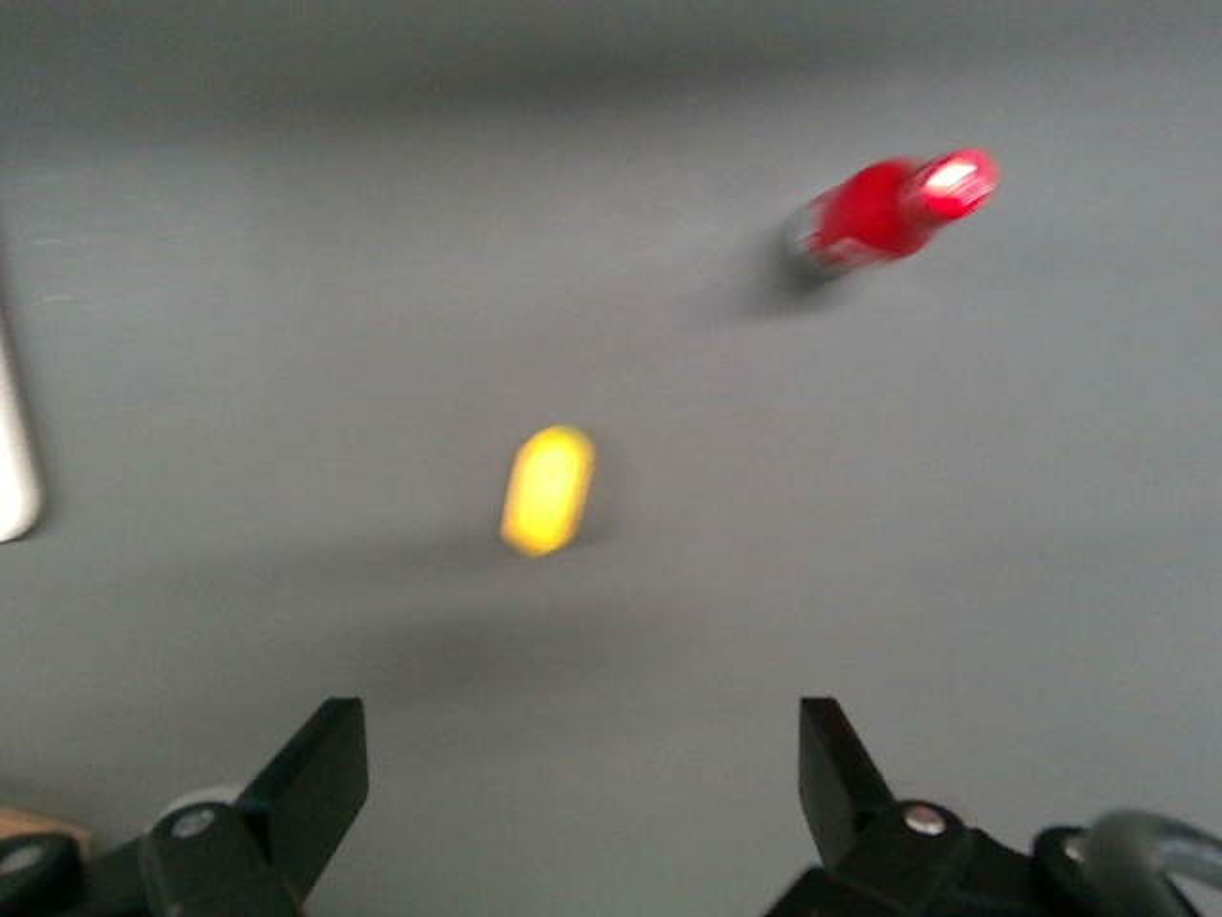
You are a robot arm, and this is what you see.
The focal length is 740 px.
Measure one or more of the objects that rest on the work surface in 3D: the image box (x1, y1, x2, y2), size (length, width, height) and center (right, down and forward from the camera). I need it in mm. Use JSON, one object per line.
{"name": "red bottle", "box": [785, 149, 999, 279], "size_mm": [144, 48, 181], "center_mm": [186, -142, 395]}
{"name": "yellow capsule-shaped object", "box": [500, 426, 596, 558], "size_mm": [84, 51, 40], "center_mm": [-41, 22, 487]}

